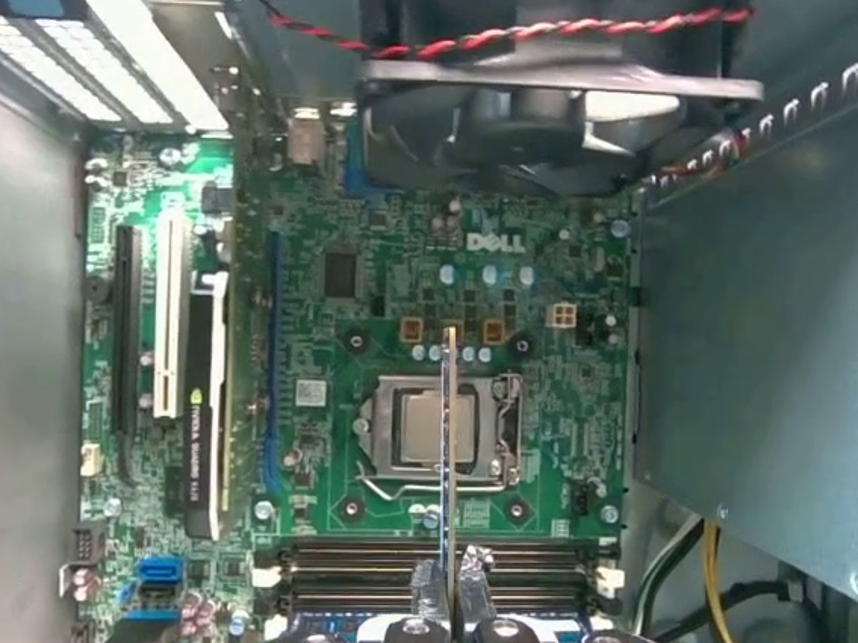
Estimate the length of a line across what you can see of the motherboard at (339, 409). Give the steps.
Actual span: about 24.3 cm
Edge pixels: (84, 398), (623, 422)
Span in pixels = sqrt((623 - 84)^2 + (422 - 398)^2) = 540 px
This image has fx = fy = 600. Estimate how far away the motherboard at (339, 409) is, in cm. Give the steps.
Distance = focal length * actual span / span in pixels = 600 * 24.3 / 540 = 27.0 cm
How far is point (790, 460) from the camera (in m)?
0.18
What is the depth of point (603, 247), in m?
0.28
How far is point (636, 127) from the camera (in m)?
0.19
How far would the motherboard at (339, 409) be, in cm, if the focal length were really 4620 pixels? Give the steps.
Distance = focal length * actual span / span in pixels = 4620 * 24.3 / 540 = 207.9 cm
